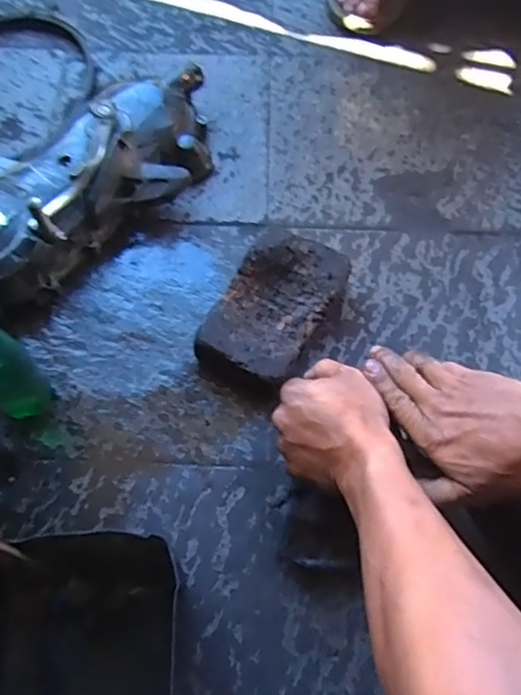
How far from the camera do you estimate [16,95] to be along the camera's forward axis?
2.587 feet

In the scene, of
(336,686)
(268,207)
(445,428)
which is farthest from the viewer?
(268,207)

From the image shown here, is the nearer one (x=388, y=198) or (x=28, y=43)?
(x=388, y=198)

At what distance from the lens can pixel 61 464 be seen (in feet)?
1.972

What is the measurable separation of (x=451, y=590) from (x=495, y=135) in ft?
2.147

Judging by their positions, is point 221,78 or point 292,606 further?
point 221,78

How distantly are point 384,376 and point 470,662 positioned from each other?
0.850ft

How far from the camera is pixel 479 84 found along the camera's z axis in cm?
82.7

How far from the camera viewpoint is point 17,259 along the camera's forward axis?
0.614 meters

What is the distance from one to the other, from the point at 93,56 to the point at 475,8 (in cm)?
55.7

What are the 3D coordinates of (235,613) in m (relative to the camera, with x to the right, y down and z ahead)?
(-0.024, 0.247, 0.553)

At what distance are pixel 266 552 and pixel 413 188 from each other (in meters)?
0.478

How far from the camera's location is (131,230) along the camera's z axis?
713mm

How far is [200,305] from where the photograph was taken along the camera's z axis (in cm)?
67.7

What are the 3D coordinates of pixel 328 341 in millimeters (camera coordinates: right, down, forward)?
(77, -8, 672)

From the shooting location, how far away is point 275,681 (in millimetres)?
535

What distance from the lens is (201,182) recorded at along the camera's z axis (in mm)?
746

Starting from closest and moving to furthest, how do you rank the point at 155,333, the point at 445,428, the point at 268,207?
the point at 445,428, the point at 155,333, the point at 268,207

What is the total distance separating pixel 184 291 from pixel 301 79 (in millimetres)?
368

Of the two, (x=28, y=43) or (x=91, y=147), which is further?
(x=28, y=43)

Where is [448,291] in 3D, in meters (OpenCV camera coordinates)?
(0.219, -0.066, 0.699)

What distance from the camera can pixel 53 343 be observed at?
65.0 centimetres

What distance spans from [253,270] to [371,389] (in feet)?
0.704
